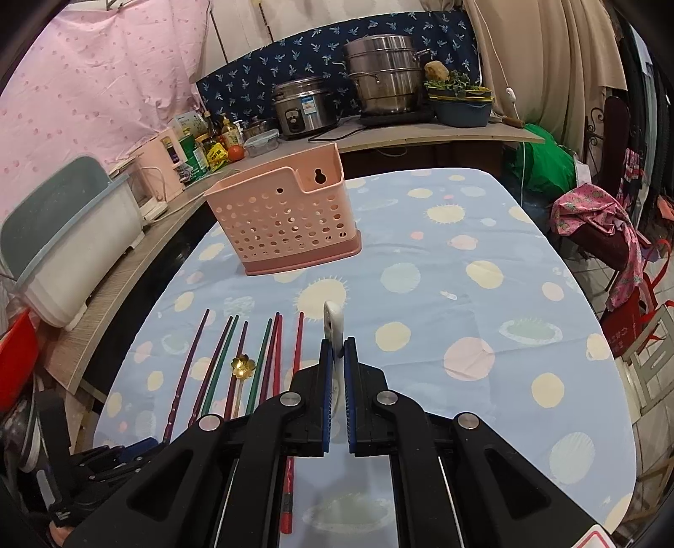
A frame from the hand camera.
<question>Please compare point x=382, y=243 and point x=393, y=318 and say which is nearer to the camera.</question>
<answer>Point x=393, y=318</answer>
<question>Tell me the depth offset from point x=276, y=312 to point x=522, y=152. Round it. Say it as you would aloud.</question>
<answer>Thirty-nine centimetres</answer>
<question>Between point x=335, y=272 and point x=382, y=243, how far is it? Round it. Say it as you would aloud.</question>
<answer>Eight centimetres</answer>
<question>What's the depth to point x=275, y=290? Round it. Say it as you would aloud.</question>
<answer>Thirty-five centimetres</answer>
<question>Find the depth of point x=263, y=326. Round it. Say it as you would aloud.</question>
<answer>Thirty-one centimetres</answer>
